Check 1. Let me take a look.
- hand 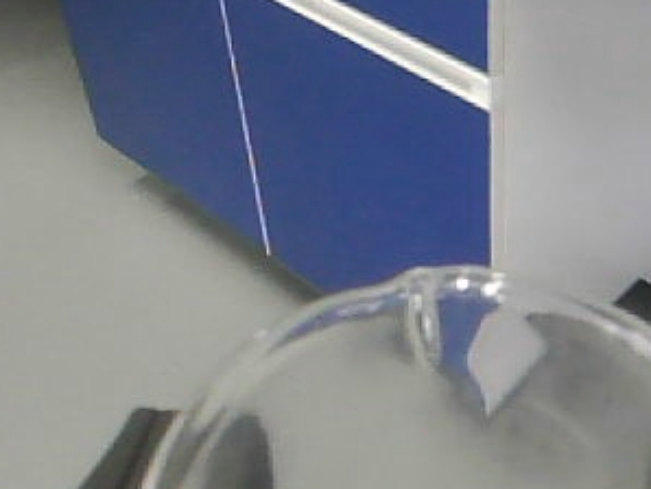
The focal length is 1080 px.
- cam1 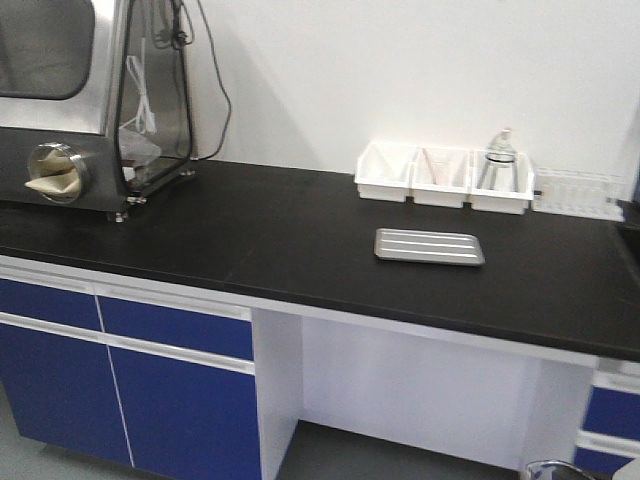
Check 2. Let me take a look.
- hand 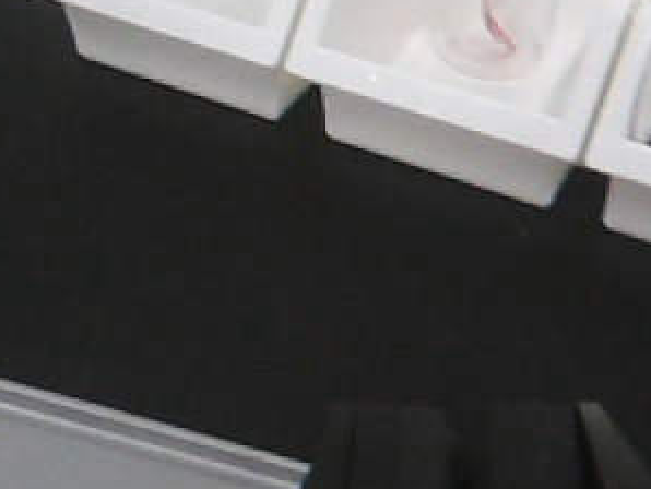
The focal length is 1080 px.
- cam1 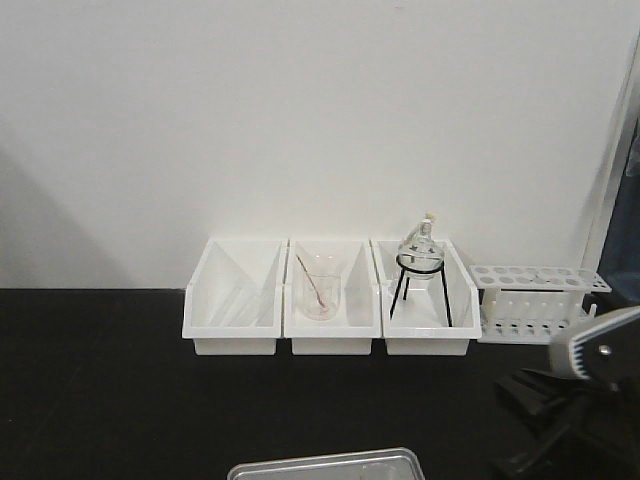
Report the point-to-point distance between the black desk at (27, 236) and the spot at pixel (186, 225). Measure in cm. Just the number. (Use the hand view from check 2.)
7.2
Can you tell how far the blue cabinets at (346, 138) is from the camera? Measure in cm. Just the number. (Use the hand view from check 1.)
117.3
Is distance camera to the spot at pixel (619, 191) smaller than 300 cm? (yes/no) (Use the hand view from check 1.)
yes
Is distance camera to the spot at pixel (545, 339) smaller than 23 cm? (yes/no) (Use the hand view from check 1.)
yes
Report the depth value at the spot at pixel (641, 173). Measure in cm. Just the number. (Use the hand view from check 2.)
48.5
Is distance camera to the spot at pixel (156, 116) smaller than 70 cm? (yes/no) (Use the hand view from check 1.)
no
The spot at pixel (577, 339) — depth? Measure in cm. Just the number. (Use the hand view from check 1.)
11.8
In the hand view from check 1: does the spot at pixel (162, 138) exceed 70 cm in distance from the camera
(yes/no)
yes
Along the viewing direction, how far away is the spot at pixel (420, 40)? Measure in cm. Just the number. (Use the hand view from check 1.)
98.3
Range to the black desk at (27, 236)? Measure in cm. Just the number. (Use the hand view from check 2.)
53.5
